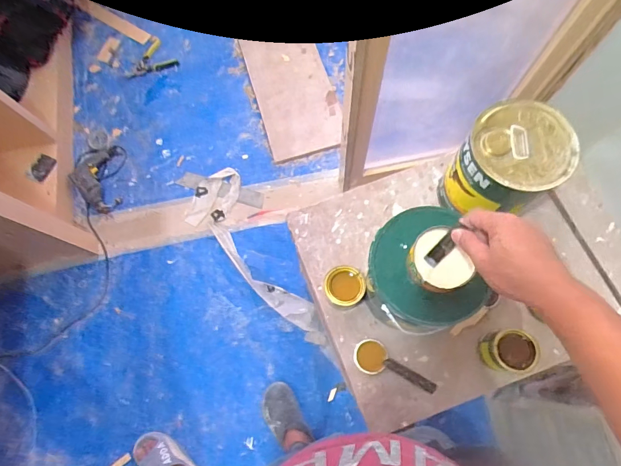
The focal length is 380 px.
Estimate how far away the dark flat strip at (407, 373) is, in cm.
70.2
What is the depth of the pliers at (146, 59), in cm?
161.7
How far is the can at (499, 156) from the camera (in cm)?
68.5
